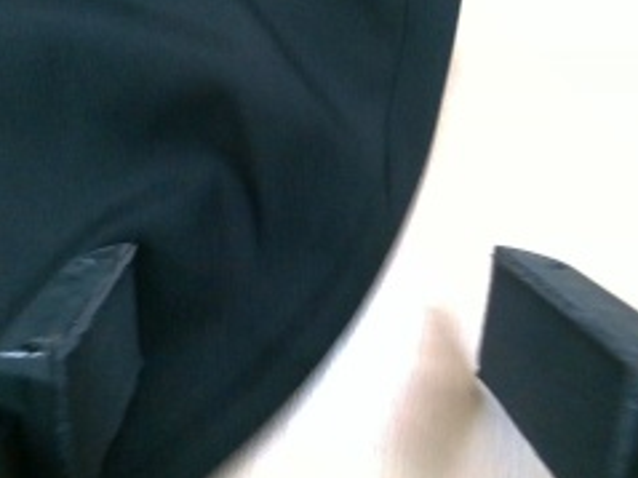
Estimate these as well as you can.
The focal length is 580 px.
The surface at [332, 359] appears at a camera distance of 4.2 inches.
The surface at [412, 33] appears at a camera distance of 5.8 inches.
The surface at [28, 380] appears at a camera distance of 2.5 inches.
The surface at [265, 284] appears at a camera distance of 4.4 inches.
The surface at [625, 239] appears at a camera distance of 5.6 inches.
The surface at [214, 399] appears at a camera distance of 3.8 inches.
